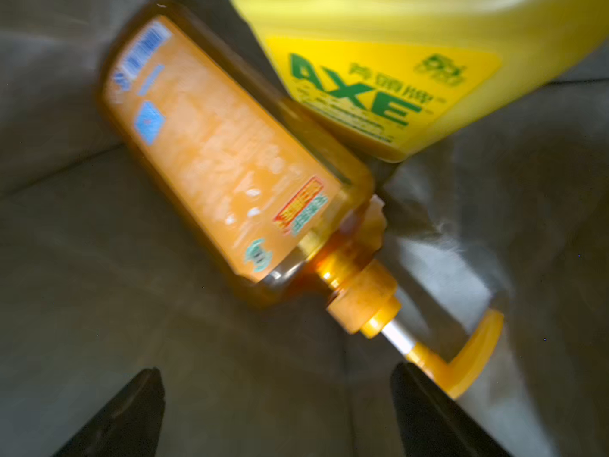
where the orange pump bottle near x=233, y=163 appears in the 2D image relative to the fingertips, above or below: above
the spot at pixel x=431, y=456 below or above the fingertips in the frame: below
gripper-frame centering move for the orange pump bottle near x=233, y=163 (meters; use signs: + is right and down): -0.021, -0.050
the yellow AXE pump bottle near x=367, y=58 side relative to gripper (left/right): right
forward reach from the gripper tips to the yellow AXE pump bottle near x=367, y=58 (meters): 0.023
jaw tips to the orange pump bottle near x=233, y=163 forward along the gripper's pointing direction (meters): 0.066
